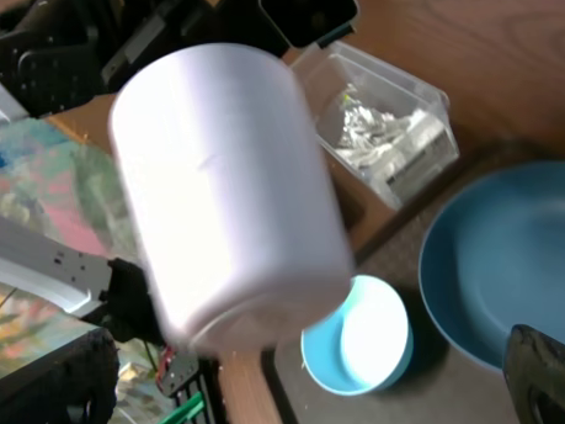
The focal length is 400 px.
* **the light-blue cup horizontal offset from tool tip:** 5.9 centimetres right
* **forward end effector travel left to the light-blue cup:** 26.9 centimetres
